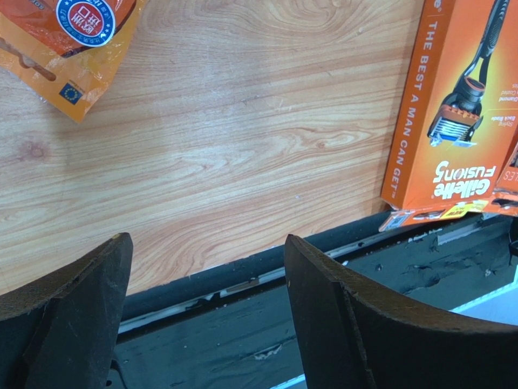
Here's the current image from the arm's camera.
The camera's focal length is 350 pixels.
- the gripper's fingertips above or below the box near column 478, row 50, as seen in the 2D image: below
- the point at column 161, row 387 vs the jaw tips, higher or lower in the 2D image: lower
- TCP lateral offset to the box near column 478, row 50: right: 18.1 cm
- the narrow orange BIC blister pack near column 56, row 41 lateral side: left
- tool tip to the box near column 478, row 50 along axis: 14.7 cm
